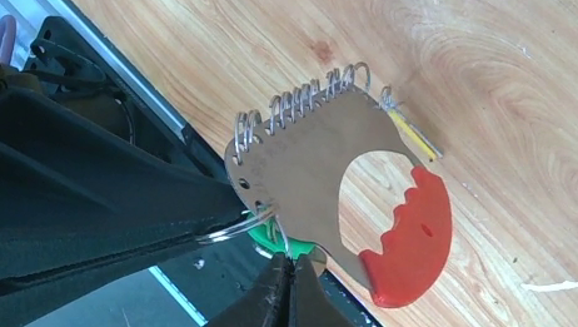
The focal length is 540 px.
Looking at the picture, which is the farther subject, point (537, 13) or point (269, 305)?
point (537, 13)

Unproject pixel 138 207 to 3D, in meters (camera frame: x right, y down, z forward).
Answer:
(-0.042, 0.012, 0.151)

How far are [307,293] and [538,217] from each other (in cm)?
25.9

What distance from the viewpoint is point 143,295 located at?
1.599 ft

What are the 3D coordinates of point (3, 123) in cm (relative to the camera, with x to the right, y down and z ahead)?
(-8.3, -1.1, 16.0)

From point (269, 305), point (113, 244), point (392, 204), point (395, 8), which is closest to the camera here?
point (269, 305)

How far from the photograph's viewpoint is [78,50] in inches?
17.58

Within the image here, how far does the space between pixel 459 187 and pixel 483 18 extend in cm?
10.3

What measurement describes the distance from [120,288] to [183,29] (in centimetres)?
24.5

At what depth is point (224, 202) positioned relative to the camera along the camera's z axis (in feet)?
0.520

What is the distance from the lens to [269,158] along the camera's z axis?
0.170 metres

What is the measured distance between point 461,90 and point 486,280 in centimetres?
12.3

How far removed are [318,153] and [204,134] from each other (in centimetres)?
25.2

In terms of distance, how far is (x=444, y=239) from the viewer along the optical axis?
0.693 ft

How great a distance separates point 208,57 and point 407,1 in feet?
0.498

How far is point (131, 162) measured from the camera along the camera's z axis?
16.7cm

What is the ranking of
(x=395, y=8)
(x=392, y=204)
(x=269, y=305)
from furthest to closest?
(x=392, y=204)
(x=395, y=8)
(x=269, y=305)

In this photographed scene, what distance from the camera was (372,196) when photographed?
36.7 centimetres

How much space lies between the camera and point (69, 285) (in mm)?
144

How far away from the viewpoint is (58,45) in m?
0.446

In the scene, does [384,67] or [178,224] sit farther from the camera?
[384,67]

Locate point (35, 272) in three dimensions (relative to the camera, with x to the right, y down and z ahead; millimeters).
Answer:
(-65, 28, 140)

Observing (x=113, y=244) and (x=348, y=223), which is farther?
(x=348, y=223)
